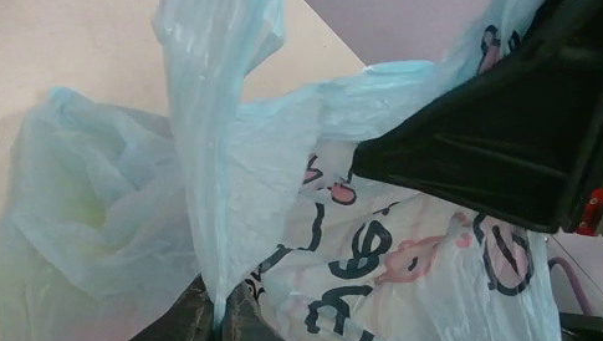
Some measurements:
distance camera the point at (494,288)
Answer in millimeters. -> 232
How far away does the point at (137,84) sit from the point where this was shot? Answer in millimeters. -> 420
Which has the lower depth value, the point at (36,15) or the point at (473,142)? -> point at (473,142)
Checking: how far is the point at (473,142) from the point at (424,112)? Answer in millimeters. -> 21
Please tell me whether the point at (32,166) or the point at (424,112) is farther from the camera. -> point at (32,166)
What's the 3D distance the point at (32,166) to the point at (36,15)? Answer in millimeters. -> 123
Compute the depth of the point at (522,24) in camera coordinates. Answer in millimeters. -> 207
